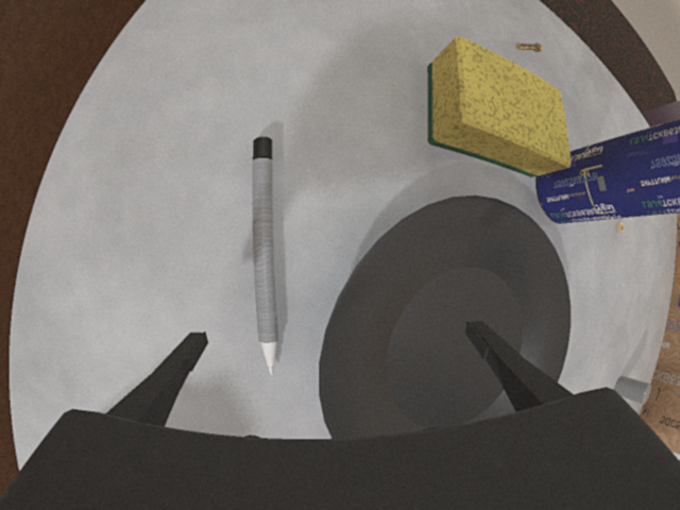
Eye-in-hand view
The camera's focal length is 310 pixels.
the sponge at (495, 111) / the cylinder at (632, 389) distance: 348 millimetres
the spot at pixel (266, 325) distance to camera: 143 millimetres
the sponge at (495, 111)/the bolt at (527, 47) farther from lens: the bolt
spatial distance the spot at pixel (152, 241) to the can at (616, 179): 261 millimetres
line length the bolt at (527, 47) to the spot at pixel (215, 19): 253 millimetres
